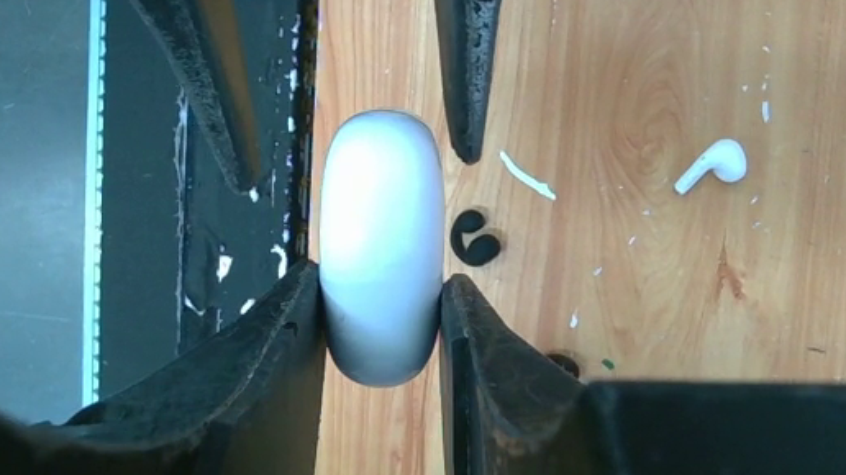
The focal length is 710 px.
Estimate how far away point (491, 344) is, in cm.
9.9
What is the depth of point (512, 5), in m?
0.33
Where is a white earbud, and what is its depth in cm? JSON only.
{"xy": [723, 156], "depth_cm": 29.6}
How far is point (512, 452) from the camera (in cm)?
4.3
